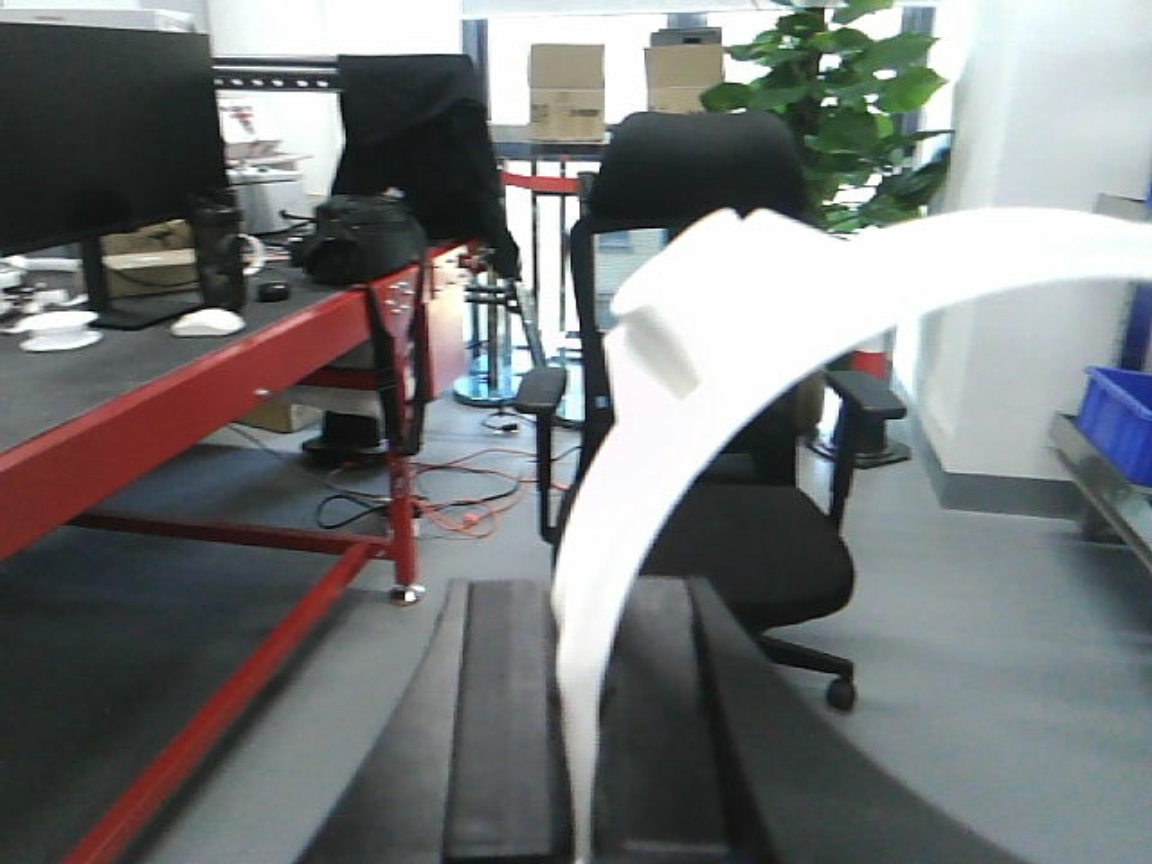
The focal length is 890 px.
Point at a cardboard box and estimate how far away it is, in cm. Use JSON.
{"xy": [566, 72], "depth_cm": 273.1}
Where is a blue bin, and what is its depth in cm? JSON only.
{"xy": [1113, 422], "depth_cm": 189.2}
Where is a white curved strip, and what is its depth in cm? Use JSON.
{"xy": [758, 297], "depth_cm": 10.2}
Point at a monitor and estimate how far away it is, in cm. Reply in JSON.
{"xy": [110, 121], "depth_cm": 142.7}
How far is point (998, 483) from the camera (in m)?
2.35
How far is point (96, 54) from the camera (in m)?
1.39
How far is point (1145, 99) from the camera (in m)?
1.96
